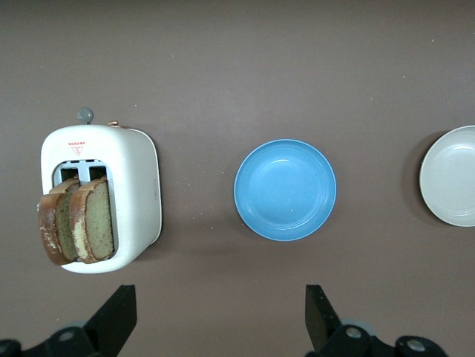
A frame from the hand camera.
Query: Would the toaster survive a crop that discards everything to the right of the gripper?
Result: yes
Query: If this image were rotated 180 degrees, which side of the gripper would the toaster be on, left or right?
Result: right
